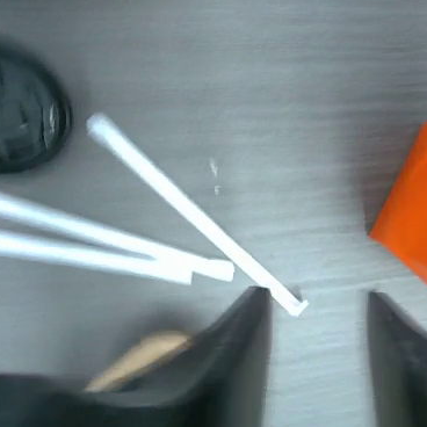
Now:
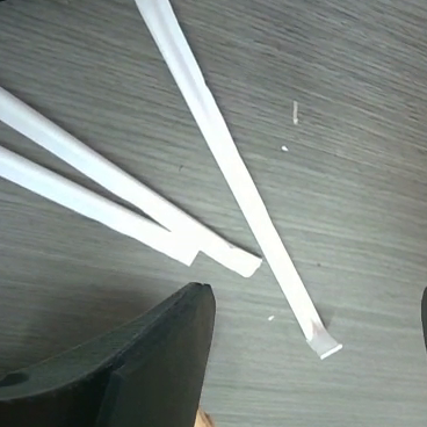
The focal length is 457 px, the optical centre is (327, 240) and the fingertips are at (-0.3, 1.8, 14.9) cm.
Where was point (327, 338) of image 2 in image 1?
[303, 307]
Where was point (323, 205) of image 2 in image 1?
[256, 215]
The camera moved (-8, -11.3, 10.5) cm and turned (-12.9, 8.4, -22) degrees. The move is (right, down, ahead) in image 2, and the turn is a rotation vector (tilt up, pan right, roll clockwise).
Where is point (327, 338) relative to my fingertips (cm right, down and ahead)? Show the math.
Match in image 1: (303, 307)
Lens distortion: small
Without the rotation = (303, 307) rotated by (12.9, -8.4, 22) degrees = (232, 179)
Shift in y = 179 − 338 = -159 px
Pixels from centre = 179 − 240 = -61 px
Depth = (focal length × move down − pixels from centre × move ahead) ÷ shift = (457 × (-11.3) − (-61) × 10.5) ÷ (-159) = (-5164.1 − (-640.5)) ÷ (-159) = -4523.6 ÷ (-159) = 28.5 cm
Right of the camera = (x − centre x) × depth ÷ focal length = (327 − 327) × 28.5 ÷ 457 = 0.0 cm
Down from the camera = (y − centre y) × depth ÷ focal length = (338 − 240) × 28.5 ÷ 457 = 6.1 cm
Offset = (right, down, depth) − fingertips = (0.0, 6.1, 28.5) − (-0.3, 1.8, 14.9) = (0.3, 4.3, 13.6) cm
Would the fingertips close on that exact spot? no
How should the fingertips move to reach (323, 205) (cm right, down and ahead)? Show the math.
Match in image 1: (256, 215)
Lens distortion: small
Without the rotation = (256, 215) rotated by (12.9, -8.4, 22) degrees = (218, 68)
Shift in y = 68 − 205 = -137 px
Pixels from centre = 68 − 240 = -172 px
Depth = (focal length × move down − pixels from centre × move ahead) ÷ shift = (457 × (-11.3) − (-172) × 10.5) ÷ (-137) = (-5164.1 − (-1806)) ÷ (-137) = -3358.1 ÷ (-137) = 24.5 cm
Right of the camera = (x − centre x) × depth ÷ focal length = (323 − 327) × 24.5 ÷ 457 = -0.2 cm
Down from the camera = (y − centre y) × depth ÷ focal length = (205 − 240) × 24.5 ÷ 457 = -1.9 cm
Offset = (right, down, depth) − fingertips = (-0.2, -1.9, 24.5) − (-0.3, 1.8, 14.9) = (0.1, -3.7, 9.6) cm
Would the fingertips close on that exact spot? no
